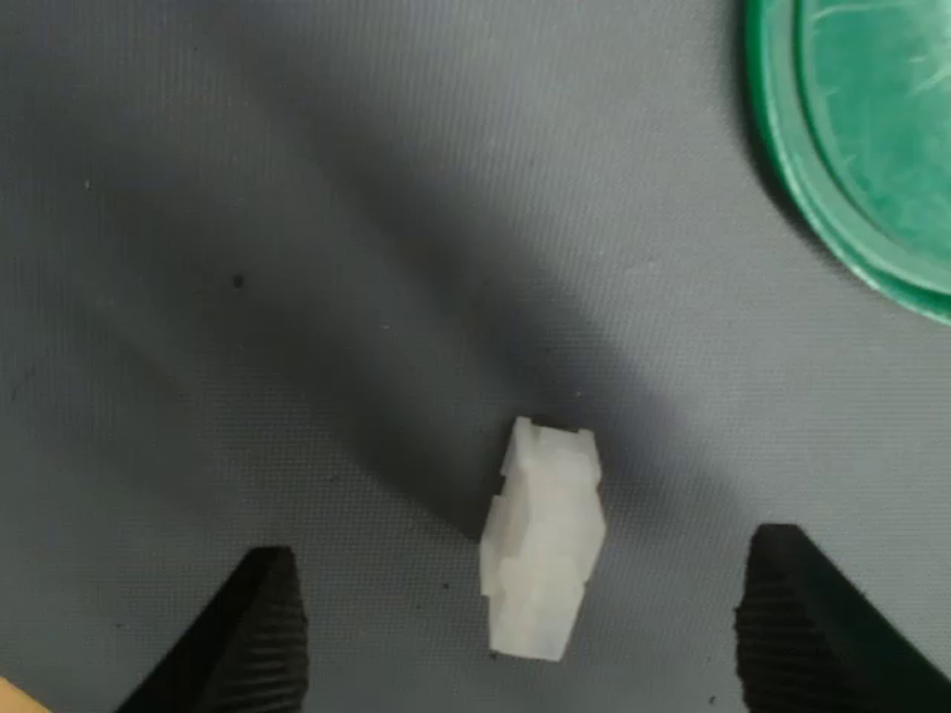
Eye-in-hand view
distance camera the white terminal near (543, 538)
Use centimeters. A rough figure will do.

12 centimeters

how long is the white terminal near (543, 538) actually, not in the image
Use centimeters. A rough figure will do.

3 centimeters

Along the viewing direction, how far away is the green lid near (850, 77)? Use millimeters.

108 millimeters

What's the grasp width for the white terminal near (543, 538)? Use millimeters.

16 millimeters

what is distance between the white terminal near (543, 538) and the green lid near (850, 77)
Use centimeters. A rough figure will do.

7 centimeters

